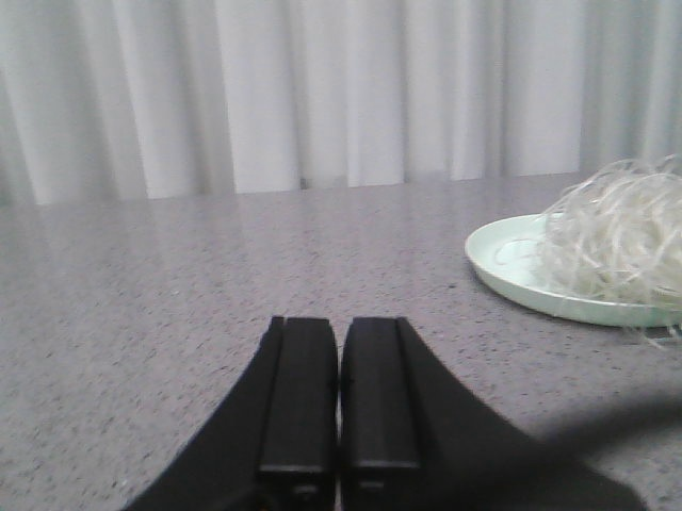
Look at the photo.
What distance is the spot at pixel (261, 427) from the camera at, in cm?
8 cm
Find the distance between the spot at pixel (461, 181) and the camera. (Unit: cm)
71 cm
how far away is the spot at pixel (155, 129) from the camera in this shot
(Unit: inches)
27 in
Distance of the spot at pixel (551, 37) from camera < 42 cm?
No
